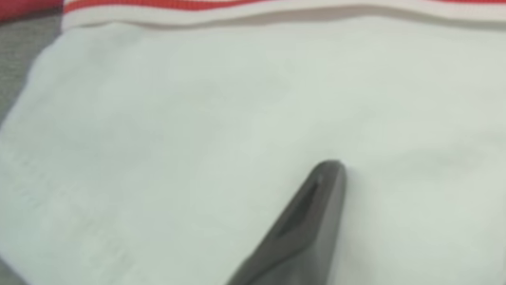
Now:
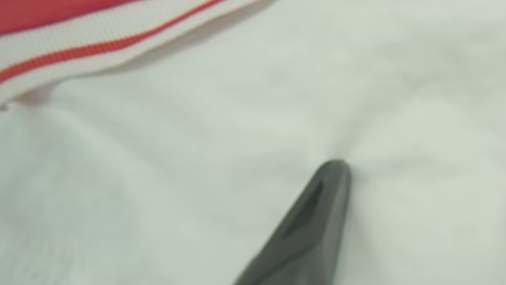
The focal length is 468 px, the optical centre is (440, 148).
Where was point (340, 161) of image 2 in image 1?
moved
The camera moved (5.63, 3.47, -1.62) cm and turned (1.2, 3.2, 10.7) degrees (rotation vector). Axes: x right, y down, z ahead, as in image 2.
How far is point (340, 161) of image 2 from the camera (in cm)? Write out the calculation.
Match in image 1: it moved, so can't triangulate
Depth by eye ≈ 9.9 cm
